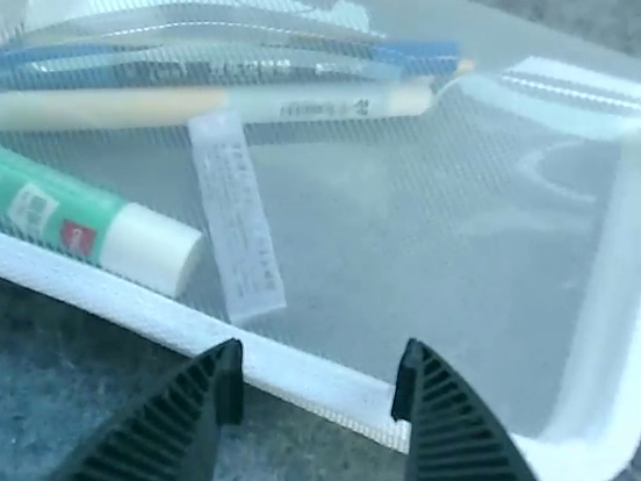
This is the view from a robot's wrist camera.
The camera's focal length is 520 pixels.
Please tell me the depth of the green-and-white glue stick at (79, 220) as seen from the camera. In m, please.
0.137 meters.
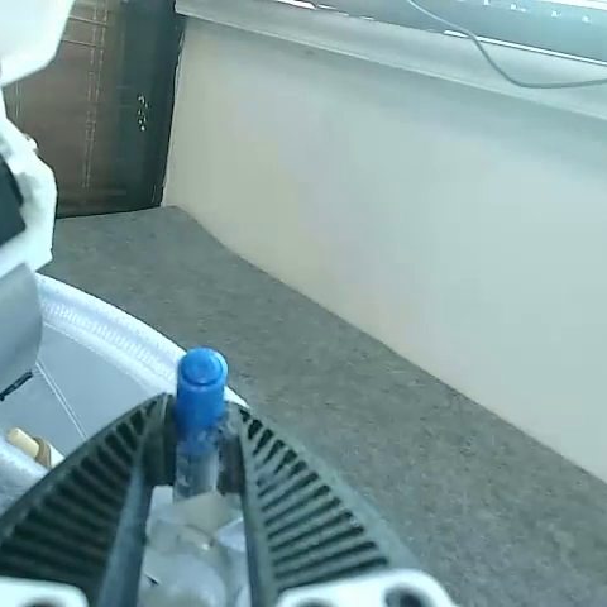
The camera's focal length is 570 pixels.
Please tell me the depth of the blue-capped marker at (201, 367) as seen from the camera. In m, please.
0.117 meters.
